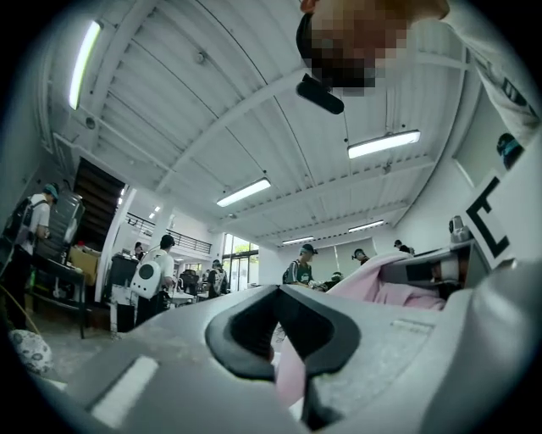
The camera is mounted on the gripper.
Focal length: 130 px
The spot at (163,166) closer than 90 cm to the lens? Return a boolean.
False
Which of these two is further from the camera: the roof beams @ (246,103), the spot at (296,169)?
The farther one is the spot at (296,169).
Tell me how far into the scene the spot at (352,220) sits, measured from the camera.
357.0 cm or so.
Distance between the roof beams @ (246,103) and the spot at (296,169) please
Straight line: 131.1 cm.
